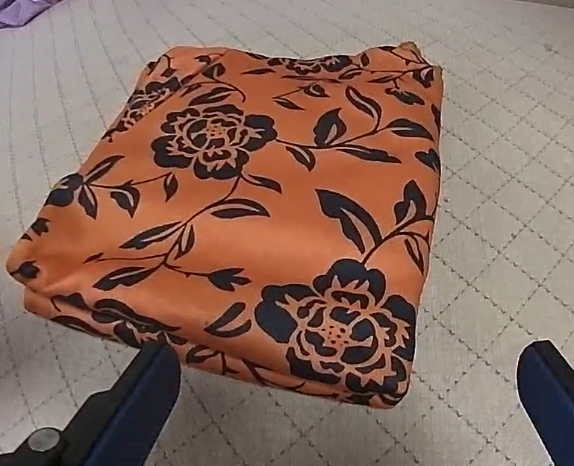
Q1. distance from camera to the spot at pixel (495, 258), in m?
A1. 0.263 m

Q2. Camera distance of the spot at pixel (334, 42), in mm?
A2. 454 mm

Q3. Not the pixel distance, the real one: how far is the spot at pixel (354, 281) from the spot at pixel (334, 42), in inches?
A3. 12.7 in

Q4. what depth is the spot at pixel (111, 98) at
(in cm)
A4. 42.4 cm

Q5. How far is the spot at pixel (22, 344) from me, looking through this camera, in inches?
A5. 10.2 in

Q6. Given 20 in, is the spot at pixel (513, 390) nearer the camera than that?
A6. Yep

